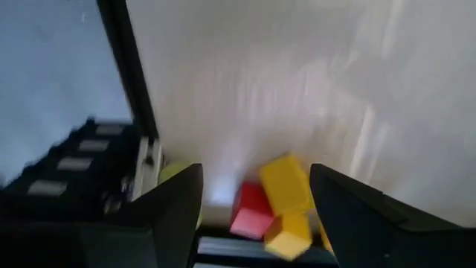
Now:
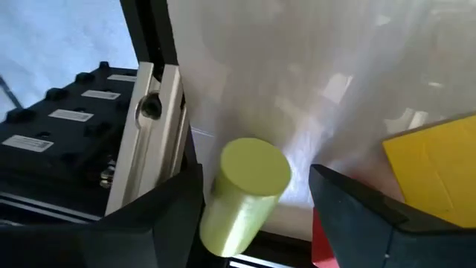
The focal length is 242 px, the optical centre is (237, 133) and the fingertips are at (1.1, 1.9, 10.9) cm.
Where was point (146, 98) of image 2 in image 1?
[146, 158]
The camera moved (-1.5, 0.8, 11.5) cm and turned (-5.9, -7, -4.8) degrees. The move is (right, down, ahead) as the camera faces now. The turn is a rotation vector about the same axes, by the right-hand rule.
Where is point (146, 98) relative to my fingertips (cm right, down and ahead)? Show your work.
Match in image 1: (146, 158)
Lens distortion: small
Without the rotation = (146, 158) rotated by (5.9, 7, 4.8) degrees = (178, 126)
Parallax in x = 178 - 146 = 32 px
Pixels from centre = 178 - 237 = -59 px
Depth = (focal length · move right - pixels from centre · move ahead) / parallax = (242 · (-1.5) - (-59) · 11.5) / 32 = (-363 - (-678.5)) / 32 = 315.5 / 32 = 9.9 cm
Right of the camera = (x - centre x) · depth / focal length = (146 - 237) · 9.9 / 242 = -3.7 cm
Down from the camera = (y - centre y) · depth / focal length = (98 - 133) · 9.9 / 242 = -1.4 cm
From the fingertips = (right, down, depth) - fingertips = (-3.7, -1.4, 9.9) - (1.1, 1.9, 10.9) = (-4.8, -3.3, -1.0) cm
Between the fingers? no
